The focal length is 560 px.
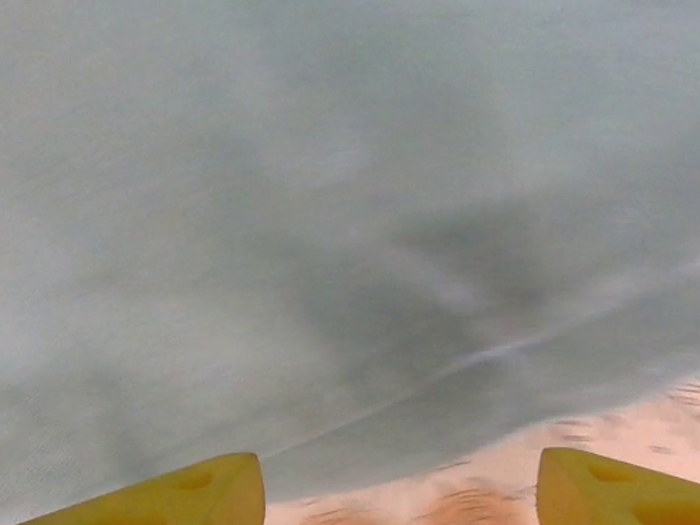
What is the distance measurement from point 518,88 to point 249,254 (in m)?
0.08

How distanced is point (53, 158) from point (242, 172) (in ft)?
0.19

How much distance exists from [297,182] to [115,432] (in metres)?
0.10

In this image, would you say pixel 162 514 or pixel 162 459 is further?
pixel 162 459

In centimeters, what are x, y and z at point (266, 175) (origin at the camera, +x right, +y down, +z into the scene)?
(-2.3, -2.4, 15.4)

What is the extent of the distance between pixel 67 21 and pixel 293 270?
0.09 metres

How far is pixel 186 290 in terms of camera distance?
165mm

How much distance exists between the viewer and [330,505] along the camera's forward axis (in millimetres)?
165

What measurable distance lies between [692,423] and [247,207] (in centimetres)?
13.2

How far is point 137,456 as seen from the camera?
17.8 cm

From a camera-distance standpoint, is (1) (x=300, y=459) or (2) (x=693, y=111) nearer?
(2) (x=693, y=111)

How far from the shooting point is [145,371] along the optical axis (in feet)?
0.57

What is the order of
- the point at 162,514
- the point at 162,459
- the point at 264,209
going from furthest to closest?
the point at 162,459
the point at 264,209
the point at 162,514

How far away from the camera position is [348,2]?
0.464ft

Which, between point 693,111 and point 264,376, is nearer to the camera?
point 693,111

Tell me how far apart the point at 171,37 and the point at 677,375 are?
0.16 m

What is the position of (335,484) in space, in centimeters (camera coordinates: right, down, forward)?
(-0.4, 6.5, 16.3)

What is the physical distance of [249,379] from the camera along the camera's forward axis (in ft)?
0.54

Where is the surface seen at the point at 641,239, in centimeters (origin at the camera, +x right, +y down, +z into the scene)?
(7.3, -0.6, 13.3)

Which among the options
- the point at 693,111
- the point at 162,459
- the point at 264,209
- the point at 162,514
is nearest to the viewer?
the point at 162,514

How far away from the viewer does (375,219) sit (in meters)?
0.15

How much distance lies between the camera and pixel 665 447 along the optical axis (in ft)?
0.46

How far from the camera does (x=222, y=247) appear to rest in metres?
0.16
